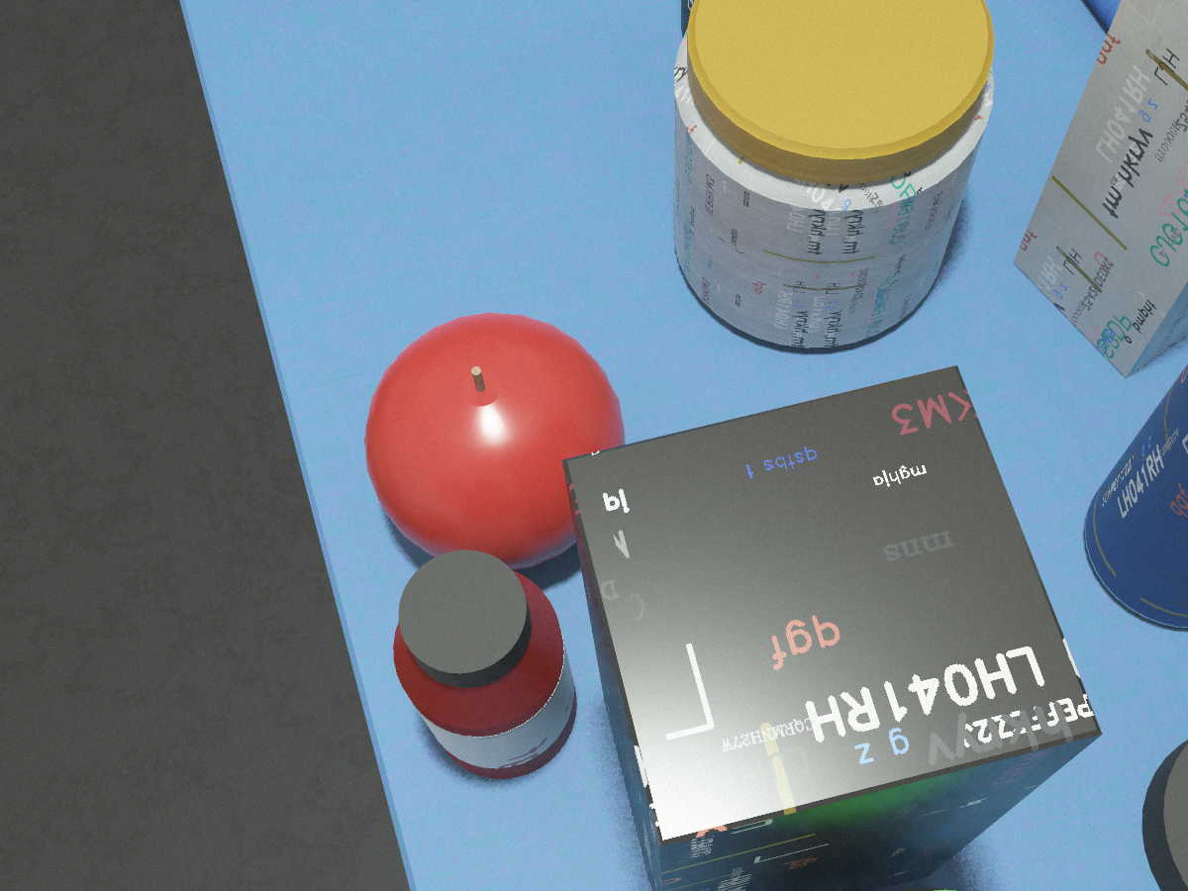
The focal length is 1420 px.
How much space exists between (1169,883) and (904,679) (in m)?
0.189

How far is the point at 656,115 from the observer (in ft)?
1.626

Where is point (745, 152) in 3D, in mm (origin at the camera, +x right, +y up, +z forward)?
(40, 78, 376)

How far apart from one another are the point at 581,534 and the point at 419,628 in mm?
93

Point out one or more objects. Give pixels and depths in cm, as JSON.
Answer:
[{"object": "bottle", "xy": [485, 664], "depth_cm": 32.4}]

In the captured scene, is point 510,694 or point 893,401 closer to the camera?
point 893,401

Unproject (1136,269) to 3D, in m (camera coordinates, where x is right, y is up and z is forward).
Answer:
(0.156, 0.051, 0.408)

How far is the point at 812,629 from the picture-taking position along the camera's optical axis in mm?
239

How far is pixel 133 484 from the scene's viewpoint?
1381mm

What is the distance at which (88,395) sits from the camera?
56.06 inches

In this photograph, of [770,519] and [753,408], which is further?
[753,408]

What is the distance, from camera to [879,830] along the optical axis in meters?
0.272

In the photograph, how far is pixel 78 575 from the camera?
1.344 meters

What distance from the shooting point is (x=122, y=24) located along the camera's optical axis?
1.621m

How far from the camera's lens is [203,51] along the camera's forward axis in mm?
517

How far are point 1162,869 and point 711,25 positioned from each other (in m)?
0.255

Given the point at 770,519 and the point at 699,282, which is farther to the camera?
the point at 699,282

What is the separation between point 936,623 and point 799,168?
0.548 feet
